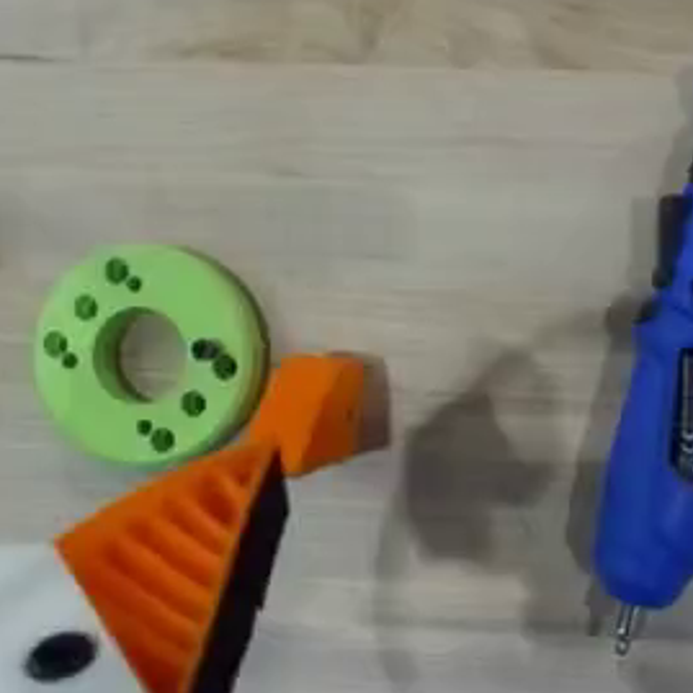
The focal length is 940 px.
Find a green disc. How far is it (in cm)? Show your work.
Position in the image: (132, 279)
Edge pixels: (34, 355), (266, 355)
Size in the image = 266 − 34 = 232 px
Physical size ≈ 9.2 cm
Depth = focal length × physical size ÷ size in the image = 940 × 9.2 ÷ 232 = 37.3 cm
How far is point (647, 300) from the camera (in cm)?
37.3
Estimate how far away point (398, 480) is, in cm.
38.3
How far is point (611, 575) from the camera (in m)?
0.34
